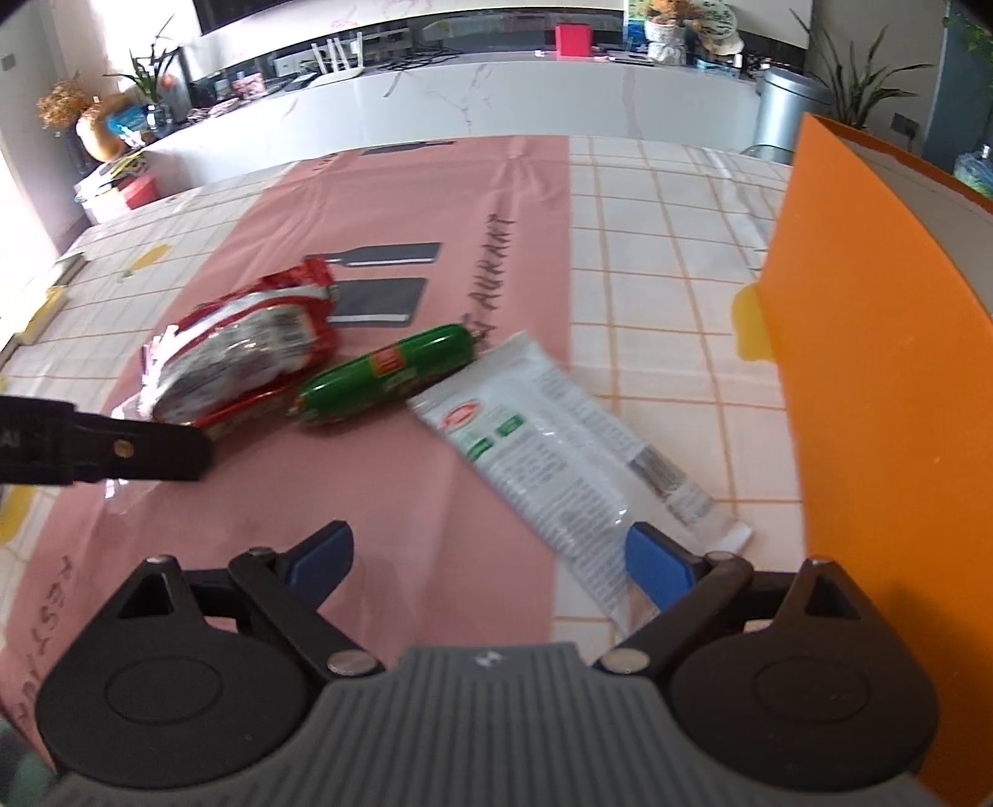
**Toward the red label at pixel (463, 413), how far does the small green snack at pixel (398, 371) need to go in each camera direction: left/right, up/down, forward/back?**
0.028 m right, then 0.018 m down, then 0.000 m back

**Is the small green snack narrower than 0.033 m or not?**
yes

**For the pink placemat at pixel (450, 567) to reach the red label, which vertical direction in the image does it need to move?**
up

